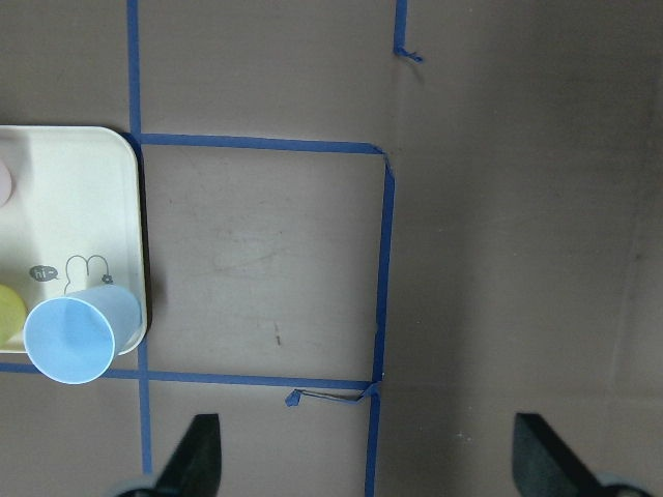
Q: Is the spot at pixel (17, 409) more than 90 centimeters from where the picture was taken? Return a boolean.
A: False
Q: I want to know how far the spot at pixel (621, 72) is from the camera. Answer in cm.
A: 43.1 centimeters
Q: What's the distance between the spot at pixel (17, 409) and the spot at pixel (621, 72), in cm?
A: 68.2 centimeters
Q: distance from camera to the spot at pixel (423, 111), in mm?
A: 440 millimeters
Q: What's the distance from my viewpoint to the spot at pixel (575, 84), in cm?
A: 43.4 centimeters
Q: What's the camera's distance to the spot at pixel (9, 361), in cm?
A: 49.4 centimeters
